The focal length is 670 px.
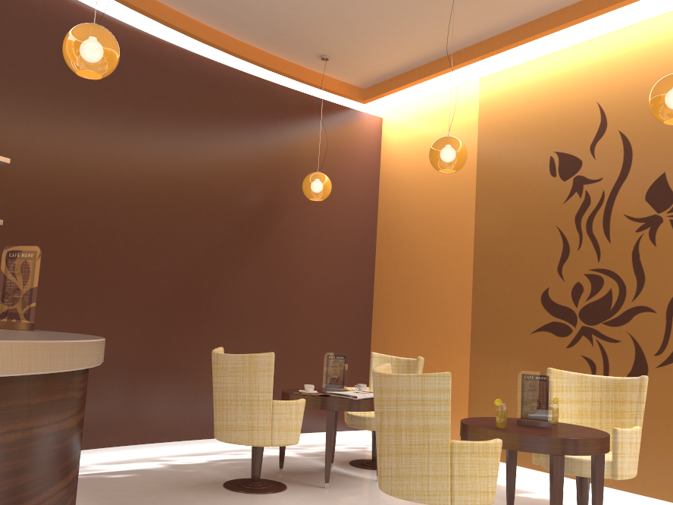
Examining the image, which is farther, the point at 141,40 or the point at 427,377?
the point at 141,40

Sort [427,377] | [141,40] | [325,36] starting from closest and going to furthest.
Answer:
[427,377] → [141,40] → [325,36]

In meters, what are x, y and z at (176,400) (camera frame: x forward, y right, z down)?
(6.21, -1.48, 1.37)

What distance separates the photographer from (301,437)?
23.9 ft

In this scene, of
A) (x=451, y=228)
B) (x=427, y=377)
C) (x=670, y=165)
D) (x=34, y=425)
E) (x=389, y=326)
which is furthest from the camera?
(x=389, y=326)

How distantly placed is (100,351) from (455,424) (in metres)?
4.80

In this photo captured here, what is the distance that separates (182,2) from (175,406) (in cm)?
364

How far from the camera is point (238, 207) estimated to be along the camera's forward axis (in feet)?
22.3

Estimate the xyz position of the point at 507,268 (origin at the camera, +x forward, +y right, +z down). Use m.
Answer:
(6.37, 1.61, 0.15)

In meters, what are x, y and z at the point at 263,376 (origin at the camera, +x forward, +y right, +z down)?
(4.75, -0.52, 0.88)

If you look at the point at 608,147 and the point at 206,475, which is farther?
the point at 608,147

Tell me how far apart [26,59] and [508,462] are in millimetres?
4625

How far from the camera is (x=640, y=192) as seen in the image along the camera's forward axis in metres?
5.40

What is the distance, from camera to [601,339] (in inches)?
217

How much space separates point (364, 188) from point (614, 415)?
13.1ft

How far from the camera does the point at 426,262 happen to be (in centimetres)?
725

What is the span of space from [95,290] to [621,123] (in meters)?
4.60

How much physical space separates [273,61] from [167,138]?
58.8 inches

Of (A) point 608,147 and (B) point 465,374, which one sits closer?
(A) point 608,147

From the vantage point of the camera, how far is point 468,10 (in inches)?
229

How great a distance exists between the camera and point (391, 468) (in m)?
3.51

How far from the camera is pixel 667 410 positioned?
16.5 ft

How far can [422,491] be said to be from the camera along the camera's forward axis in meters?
3.39
